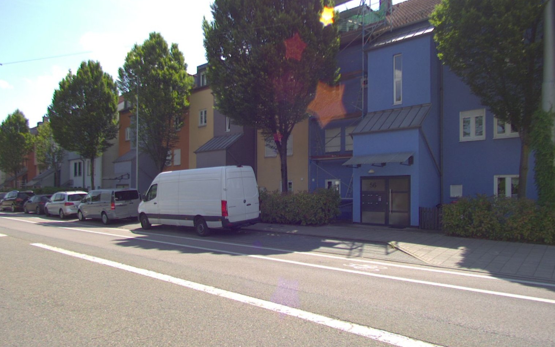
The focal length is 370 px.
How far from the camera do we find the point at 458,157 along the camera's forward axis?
16.0 metres

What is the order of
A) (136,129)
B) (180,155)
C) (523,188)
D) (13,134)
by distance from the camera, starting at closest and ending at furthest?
(523,188), (136,129), (180,155), (13,134)

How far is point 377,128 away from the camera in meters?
15.8

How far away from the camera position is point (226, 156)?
21.8 metres

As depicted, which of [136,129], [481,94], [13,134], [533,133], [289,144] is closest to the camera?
[533,133]

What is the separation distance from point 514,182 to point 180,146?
22.3 meters

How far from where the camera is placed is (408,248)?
10483 mm

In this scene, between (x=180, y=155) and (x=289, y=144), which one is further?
(x=180, y=155)

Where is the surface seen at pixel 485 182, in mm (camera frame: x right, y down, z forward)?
(8487, 382, 15328)

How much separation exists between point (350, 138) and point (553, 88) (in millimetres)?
9339

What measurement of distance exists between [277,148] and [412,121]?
674 cm

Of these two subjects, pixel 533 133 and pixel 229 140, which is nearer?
pixel 533 133

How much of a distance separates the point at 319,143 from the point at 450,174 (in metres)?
6.74

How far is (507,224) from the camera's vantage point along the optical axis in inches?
445

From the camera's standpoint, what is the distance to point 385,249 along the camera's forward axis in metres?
10.8

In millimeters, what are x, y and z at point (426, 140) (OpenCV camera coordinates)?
(5959, -1284, 14985)

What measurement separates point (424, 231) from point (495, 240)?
2.65 metres

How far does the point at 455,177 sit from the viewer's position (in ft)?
52.7

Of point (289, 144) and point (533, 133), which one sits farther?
point (289, 144)

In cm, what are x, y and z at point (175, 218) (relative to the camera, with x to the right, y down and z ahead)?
(-430, 183, 1519)

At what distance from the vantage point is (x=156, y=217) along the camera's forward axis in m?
16.1

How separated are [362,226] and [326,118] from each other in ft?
20.0

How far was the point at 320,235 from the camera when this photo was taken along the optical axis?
13.3 meters
